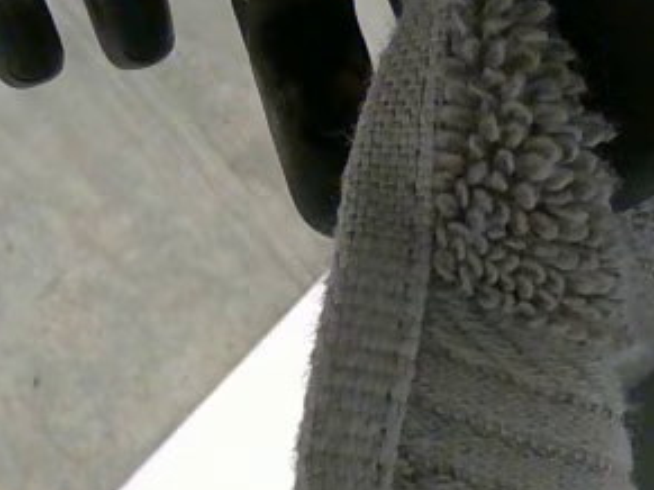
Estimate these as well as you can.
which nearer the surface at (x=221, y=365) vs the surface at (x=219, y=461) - The surface at (x=219, y=461)
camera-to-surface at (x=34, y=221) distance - 25.7 inches
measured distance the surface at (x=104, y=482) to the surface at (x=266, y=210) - 9.7 inches
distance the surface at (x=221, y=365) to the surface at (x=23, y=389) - 5.8 inches
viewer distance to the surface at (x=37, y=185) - 25.8 inches
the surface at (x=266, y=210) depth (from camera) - 28.9 inches
